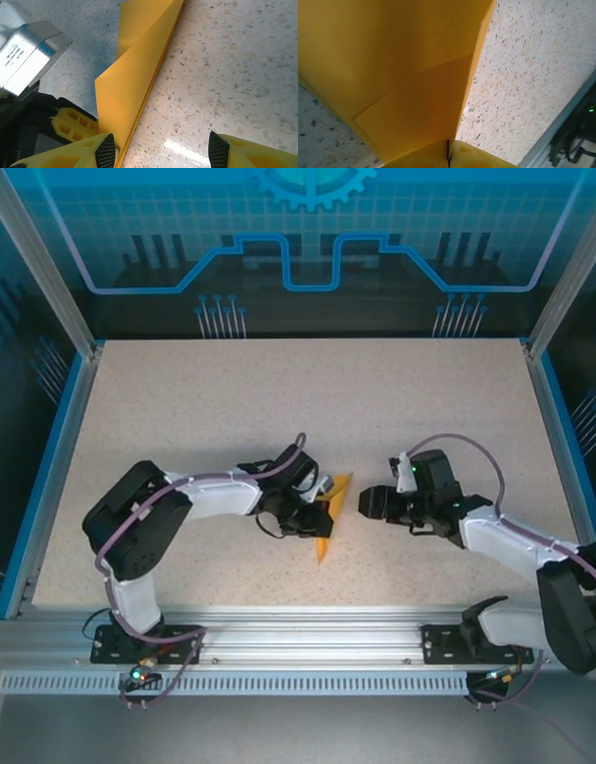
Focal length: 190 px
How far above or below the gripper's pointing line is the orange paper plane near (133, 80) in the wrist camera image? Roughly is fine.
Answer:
4 mm up
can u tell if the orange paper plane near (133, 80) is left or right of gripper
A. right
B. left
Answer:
B. left
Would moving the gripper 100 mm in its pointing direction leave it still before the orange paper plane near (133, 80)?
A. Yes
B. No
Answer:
B. No
